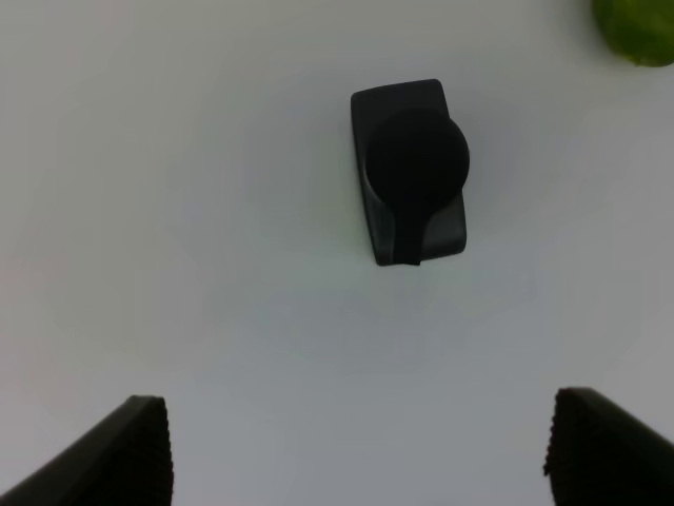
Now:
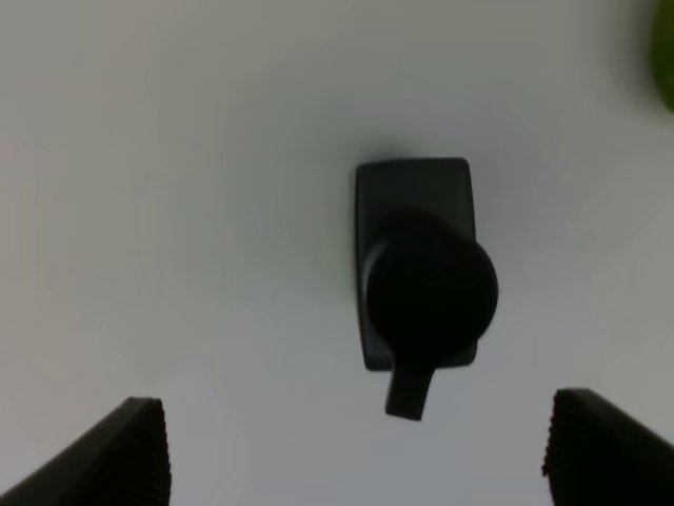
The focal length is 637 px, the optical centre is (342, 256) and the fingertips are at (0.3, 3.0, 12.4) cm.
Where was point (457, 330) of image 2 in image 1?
[443, 176]
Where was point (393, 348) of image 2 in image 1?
[391, 207]
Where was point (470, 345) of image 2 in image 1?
[457, 198]
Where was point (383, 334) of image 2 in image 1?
[382, 195]
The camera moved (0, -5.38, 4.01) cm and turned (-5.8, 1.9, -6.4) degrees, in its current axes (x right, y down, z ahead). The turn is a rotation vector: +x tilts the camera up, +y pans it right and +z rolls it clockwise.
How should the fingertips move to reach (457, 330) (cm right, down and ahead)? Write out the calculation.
Same point in image 1: (443, 176)
Lens distortion: small
Corrected for the turn = (443, 176) rotated by (5.8, -1.9, 6.4) degrees = (435, 121)
Disparity in y = 121 - 330 = -209 px
Pixels from centre = 121 - 256 = -135 px
Depth = (focal length × move down - pixels from centre × move ahead) / disparity = (637 × (-5.38) - (-135) × 4.01) / (-209) = (-3427.06 - (-541.35)) / (-209) = -2885.71 / (-209) = 13.8 cm
Right of the camera = (x - centre x) × depth / focal length = (457 - 342) × 13.8 / 637 = 2.5 cm
Down from the camera = (y - centre y) × depth / focal length = (330 - 256) × 13.8 / 637 = 1.6 cm
From the fingertips = (right, down, depth) - fingertips = (2.5, 1.6, 13.8) - (0.3, 3.0, 12.4) = (2.2, -1.4, 1.4) cm
Would closing now pinch that exact spot? no
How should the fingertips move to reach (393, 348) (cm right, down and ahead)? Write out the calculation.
Same point in image 1: (391, 207)
Lens distortion: small
Corrected for the turn = (391, 207) rotated by (5.8, -1.9, 6.4) degrees = (379, 146)
Disparity in y = 146 - 348 = -202 px
Pixels from centre = 146 - 256 = -110 px
Depth = (focal length × move down - pixels from centre × move ahead) / disparity = (637 × (-5.38) - (-110) × 4.01) / (-202) = (-3427.06 - (-441.1)) / (-202) = -2985.96 / (-202) = 14.8 cm
Right of the camera = (x - centre x) × depth / focal length = (393 - 342) × 14.8 / 637 = 1.2 cm
Down from the camera = (y - centre y) × depth / focal length = (348 - 256) × 14.8 / 637 = 2.1 cm
From the fingertips = (right, down, depth) - fingertips = (1.2, 2.1, 14.8) - (0.3, 3.0, 12.4) = (0.9, -0.9, 2.4) cm
Would closing now pinch that exact spot? no
